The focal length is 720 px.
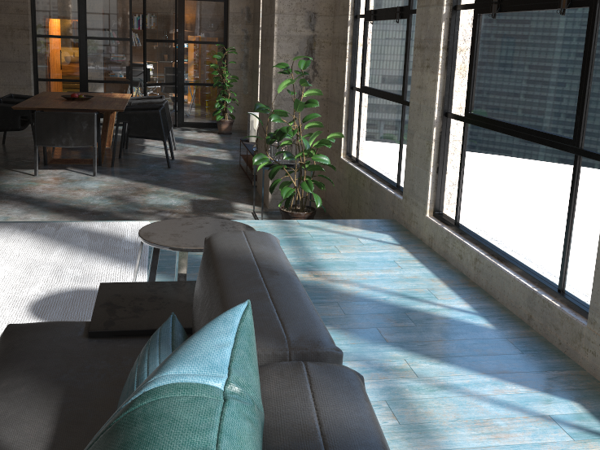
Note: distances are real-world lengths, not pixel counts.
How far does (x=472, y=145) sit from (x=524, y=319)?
112 cm

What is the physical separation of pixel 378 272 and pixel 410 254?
43cm

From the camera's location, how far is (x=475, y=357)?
2.91 meters

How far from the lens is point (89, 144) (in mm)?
8439

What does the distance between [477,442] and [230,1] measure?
11558 mm

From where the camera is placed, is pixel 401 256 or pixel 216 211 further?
pixel 216 211

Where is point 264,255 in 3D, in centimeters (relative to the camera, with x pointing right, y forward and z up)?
(-9, 178, -8)

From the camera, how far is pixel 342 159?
21.7 ft

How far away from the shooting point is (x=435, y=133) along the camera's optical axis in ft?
14.4

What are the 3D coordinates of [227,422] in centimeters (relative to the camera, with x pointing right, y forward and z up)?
(-8, 84, -23)

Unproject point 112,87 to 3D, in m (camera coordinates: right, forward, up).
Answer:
(-3.38, 12.95, 2.48)

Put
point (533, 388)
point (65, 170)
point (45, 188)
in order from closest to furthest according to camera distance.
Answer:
point (533, 388) < point (45, 188) < point (65, 170)

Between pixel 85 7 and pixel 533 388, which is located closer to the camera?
pixel 533 388

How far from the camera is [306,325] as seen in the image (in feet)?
4.50

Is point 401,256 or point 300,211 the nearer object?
point 401,256

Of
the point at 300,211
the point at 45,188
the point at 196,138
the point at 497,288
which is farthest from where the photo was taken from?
the point at 196,138

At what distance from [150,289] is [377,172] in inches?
142

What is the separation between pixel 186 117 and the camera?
43.7 ft

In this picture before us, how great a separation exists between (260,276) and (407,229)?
332 centimetres

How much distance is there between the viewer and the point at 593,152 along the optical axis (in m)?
2.86

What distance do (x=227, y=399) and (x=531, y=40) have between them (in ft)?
9.62

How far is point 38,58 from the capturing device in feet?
41.3

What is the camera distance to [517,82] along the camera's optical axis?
3.49m
